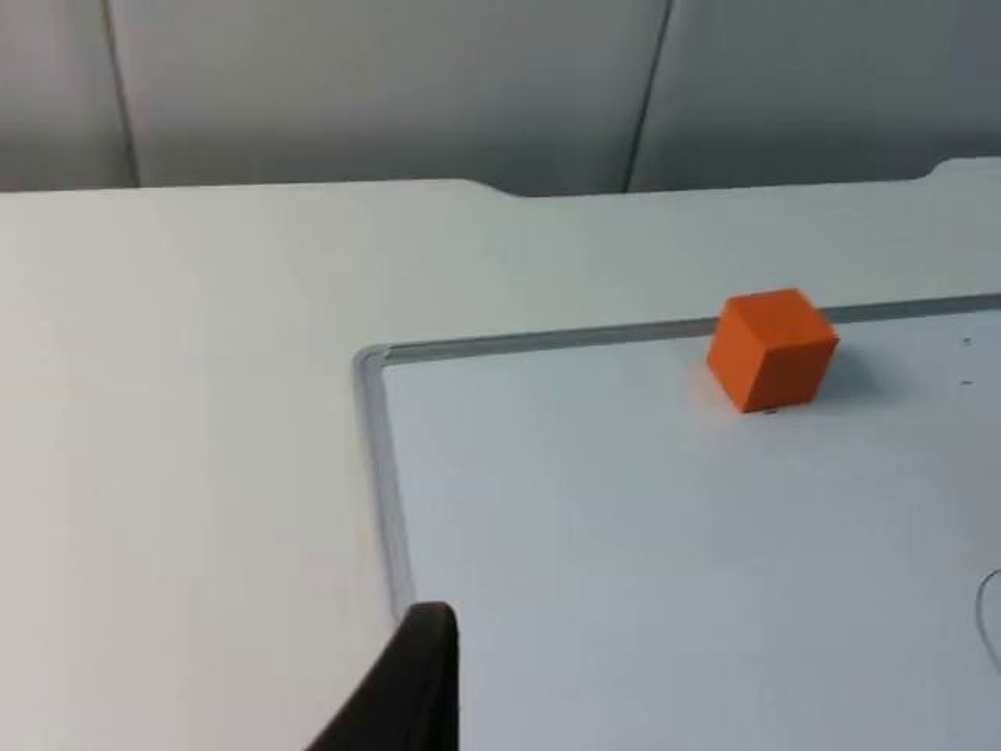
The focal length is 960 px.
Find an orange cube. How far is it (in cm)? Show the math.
Position in the image: (773, 340)
Opposite edges: (707, 360), (838, 338)
Span in pixels = √((838 − 707)² + (360 − 338)²) = 133 px
True span ≈ 7.8 cm
Depth = focal length × true span ÷ span in pixels = 960 × 7.8 ÷ 133 = 56.3 cm
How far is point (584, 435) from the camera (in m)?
0.55
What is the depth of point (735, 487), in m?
0.53
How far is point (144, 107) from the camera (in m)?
0.71
